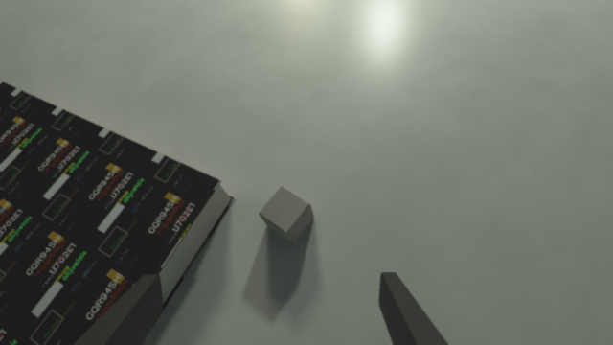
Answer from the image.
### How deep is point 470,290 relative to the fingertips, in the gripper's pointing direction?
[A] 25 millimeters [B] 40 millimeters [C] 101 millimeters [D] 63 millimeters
[B]

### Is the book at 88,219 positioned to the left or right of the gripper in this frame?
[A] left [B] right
[A]

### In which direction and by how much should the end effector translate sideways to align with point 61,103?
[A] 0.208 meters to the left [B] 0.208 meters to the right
[A]

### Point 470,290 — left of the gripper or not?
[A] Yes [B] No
[B]

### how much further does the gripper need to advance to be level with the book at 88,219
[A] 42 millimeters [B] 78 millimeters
[B]

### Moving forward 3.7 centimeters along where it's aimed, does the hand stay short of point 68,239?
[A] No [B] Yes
[B]

